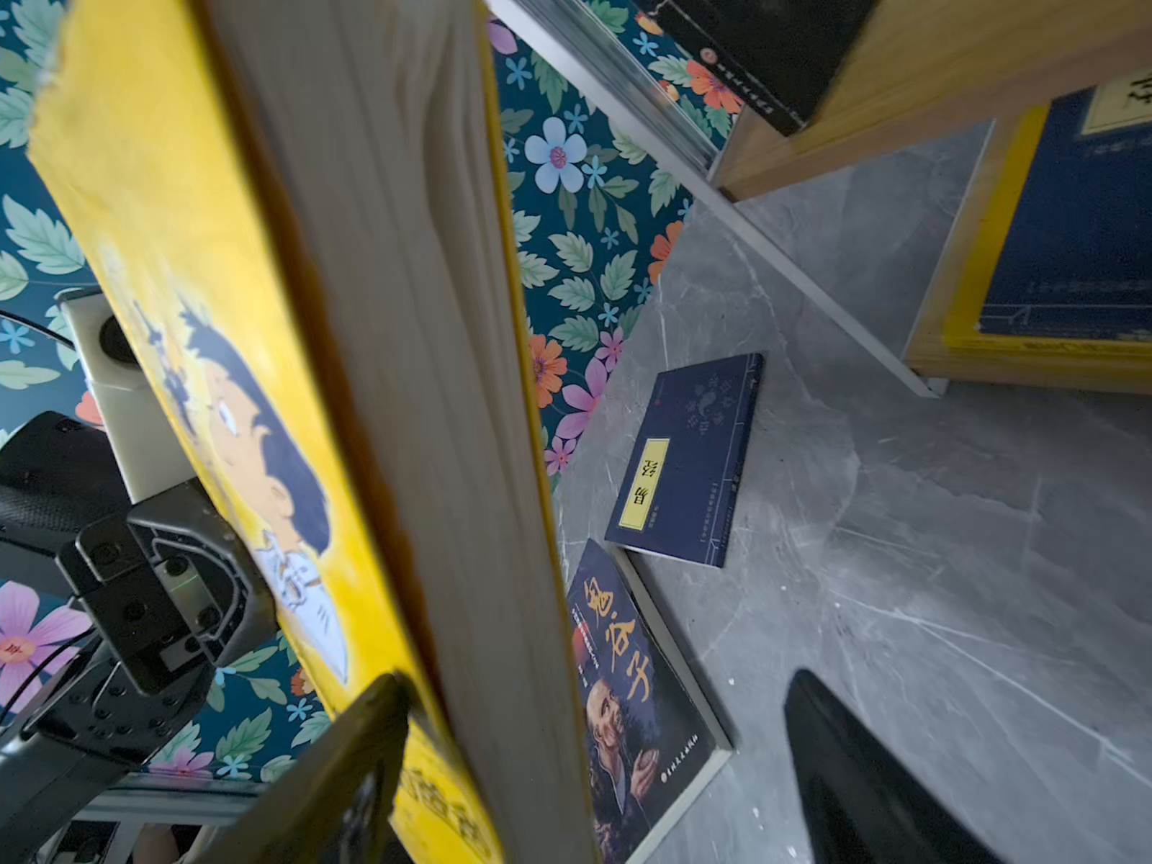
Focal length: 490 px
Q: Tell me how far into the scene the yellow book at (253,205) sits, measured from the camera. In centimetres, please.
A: approx. 5.6 centimetres
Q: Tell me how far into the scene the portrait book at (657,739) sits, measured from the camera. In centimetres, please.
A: approx. 36.2 centimetres
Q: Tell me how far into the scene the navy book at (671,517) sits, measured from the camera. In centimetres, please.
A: approx. 44.2 centimetres
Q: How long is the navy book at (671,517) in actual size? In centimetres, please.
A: approx. 18.2 centimetres
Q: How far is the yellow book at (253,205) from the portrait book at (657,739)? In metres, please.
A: approx. 0.404 metres
